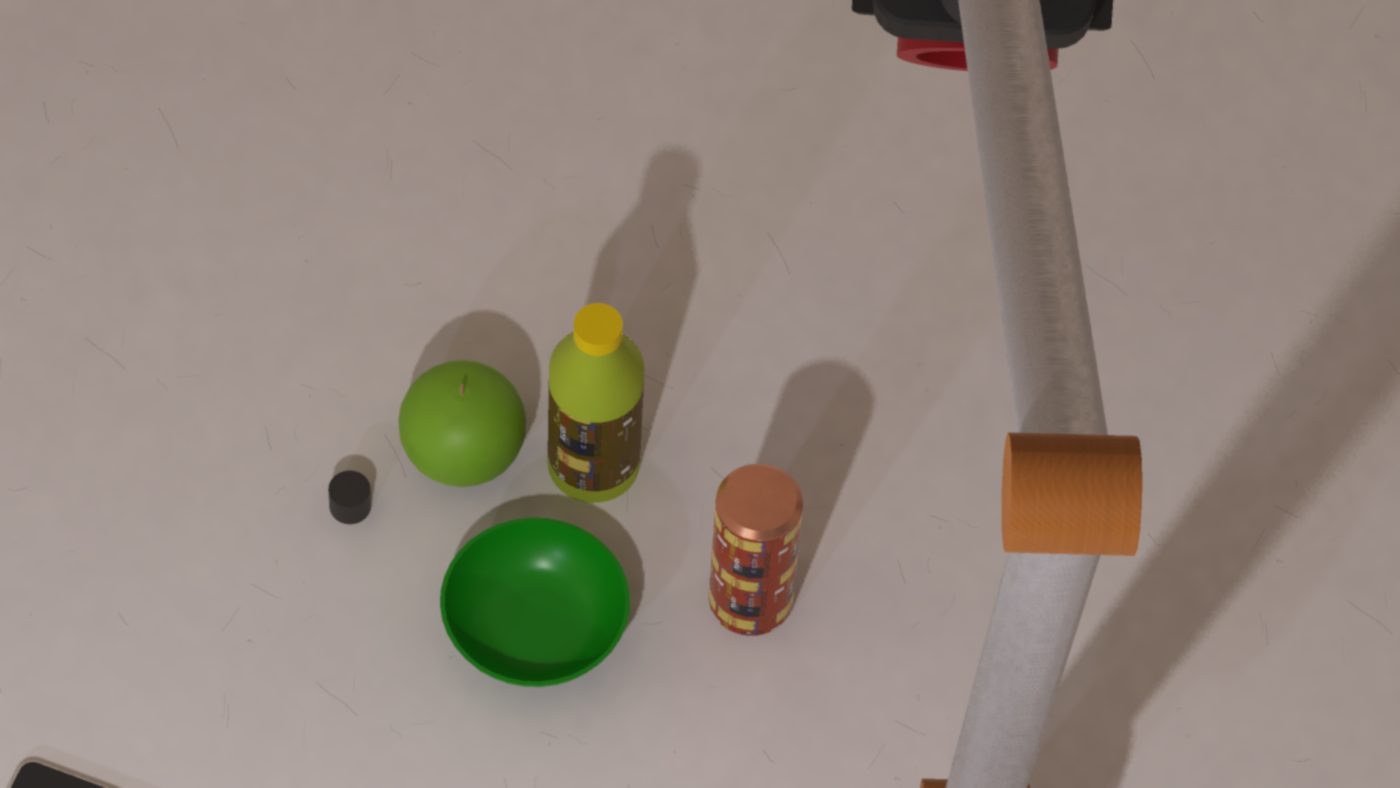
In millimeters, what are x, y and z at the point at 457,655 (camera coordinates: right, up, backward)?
(-151, -163, -3223)

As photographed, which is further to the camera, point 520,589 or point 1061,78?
point 1061,78

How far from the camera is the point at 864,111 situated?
3437 millimetres

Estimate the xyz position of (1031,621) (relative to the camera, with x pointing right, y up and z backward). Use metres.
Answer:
(0.168, -0.115, -2.622)

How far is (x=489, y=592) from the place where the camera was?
3.239m

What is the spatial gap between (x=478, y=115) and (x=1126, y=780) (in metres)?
0.633

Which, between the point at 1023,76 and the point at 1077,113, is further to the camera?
the point at 1077,113

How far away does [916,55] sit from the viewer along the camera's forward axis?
3.200 meters

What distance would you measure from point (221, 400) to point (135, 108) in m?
0.232

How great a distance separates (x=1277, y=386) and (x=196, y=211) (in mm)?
713

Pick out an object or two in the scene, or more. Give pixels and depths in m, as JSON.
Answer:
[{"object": "bowl", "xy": [535, 602], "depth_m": 3.239}, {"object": "bottle", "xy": [595, 407], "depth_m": 3.177}]

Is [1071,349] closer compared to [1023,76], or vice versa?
[1071,349]

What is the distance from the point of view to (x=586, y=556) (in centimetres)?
323.7

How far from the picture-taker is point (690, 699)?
3.213 m

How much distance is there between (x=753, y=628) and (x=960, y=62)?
0.376 meters

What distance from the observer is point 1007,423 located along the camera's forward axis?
130.71 inches

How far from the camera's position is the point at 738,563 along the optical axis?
315.4cm

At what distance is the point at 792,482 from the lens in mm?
3140
